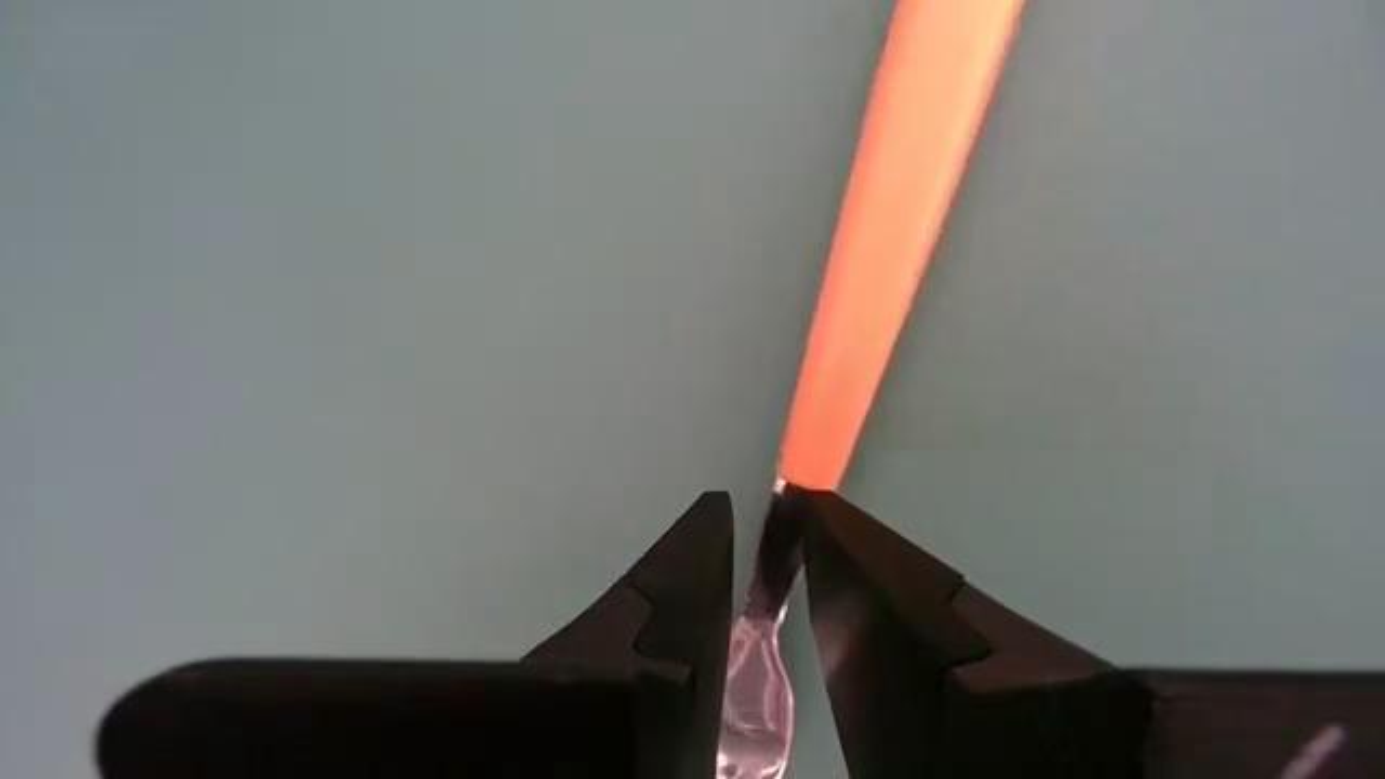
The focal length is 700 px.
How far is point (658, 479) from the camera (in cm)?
12.8
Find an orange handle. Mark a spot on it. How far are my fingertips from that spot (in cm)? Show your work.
Where the fingertips would meet: at (764, 518), depth ≈ 11.0 cm
Orange handle: at (948, 33), depth ≈ 11.1 cm
Forward = object depth - fingertip depth = 11.1 - 11.0 = 0.1 cm
Right of the fingertips ≈ 3.0 cm
Down from the fingertips ≈ -7.7 cm
Straight-line distance = √(forward² + right² + down²) = √(0.1² + 3.0² + (-7.7)²) = 8.3 cm
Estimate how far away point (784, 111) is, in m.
0.130
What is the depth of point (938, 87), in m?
0.111
